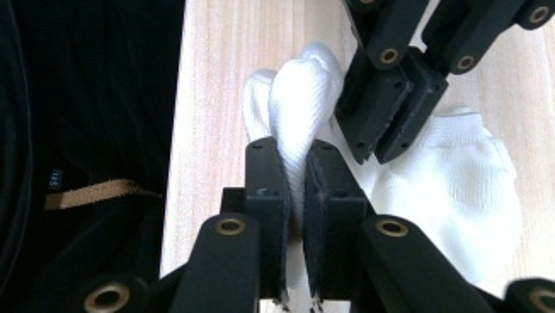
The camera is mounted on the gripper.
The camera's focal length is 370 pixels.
How far into the scene is the spot at (552, 33), counting from the camera in centimetres? Tell me briefly.
Roughly 20.5 cm.
Tell me the distance from the viewpoint to the spot at (188, 111). Report lengths in centimetres. Tell me briefly.
17.1 cm from the camera.
Is the spot at (433, 29) or the spot at (380, 193) the nearer one? Tell me briefly.
Should be the spot at (433, 29).
How far is the spot at (387, 130) to the spot at (45, 70) in centimetres? Tell me briefly.
23.3 cm
What's the additional depth of the spot at (45, 70) compared with the spot at (387, 130) in centimetres? Tell me briefly.
It's 10.2 cm deeper.
Can you tell how far the spot at (220, 256) is from the camera in centimetres? Tell me briefly.
Approximately 6.1 cm.
need distance the spot at (188, 111) to the spot at (552, 33)
Report lengths in centimetres. Tell me briefly.
It's about 19.7 cm.
